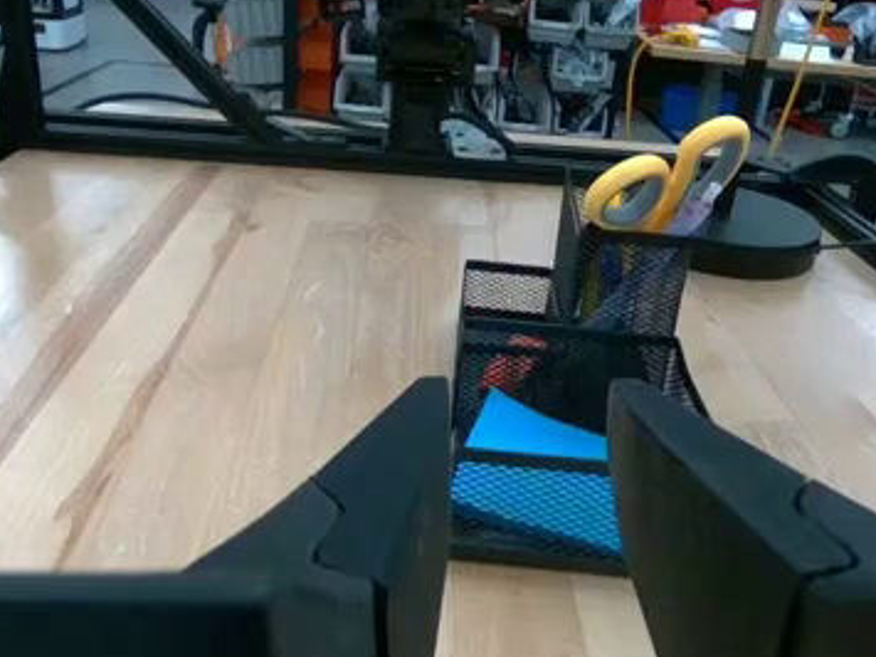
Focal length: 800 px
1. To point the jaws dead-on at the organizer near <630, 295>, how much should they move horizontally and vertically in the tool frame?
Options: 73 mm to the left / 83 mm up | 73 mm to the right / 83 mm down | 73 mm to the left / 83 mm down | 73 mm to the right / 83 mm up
73 mm to the right / 83 mm down
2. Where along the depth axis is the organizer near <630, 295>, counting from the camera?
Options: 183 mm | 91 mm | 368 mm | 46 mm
368 mm
